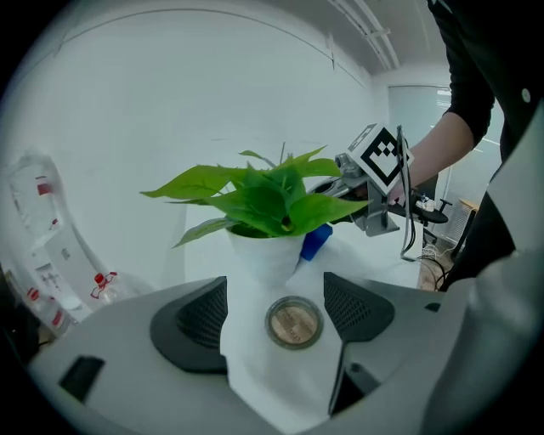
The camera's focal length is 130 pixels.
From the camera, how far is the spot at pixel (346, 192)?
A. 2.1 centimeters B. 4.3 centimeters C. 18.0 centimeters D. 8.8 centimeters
C
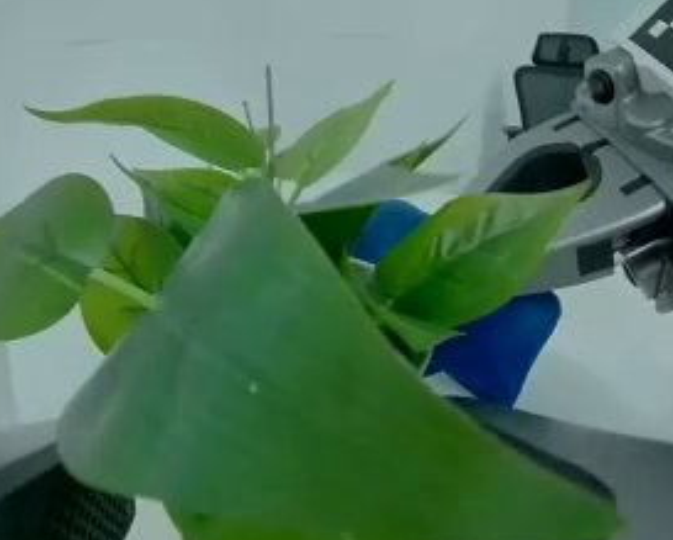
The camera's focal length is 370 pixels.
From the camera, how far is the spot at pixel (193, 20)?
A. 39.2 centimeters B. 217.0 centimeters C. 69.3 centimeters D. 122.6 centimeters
C
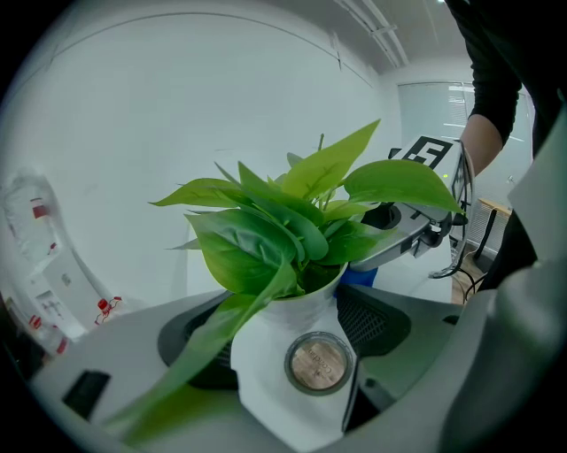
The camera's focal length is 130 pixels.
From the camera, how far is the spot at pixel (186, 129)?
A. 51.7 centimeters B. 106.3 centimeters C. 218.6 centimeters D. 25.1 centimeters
A
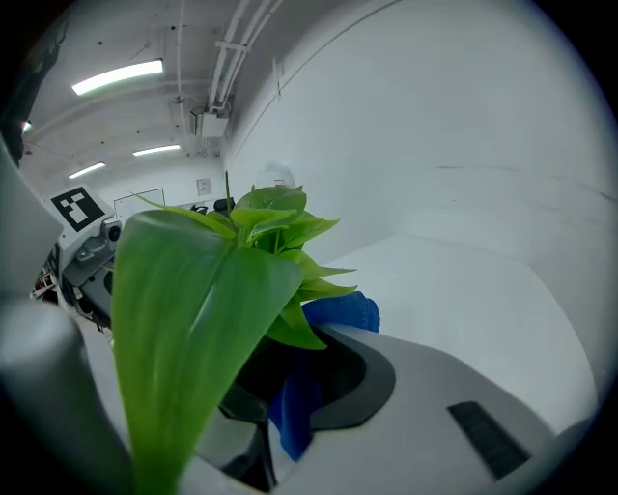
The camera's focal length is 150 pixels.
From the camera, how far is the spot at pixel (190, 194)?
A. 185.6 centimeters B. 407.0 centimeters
B
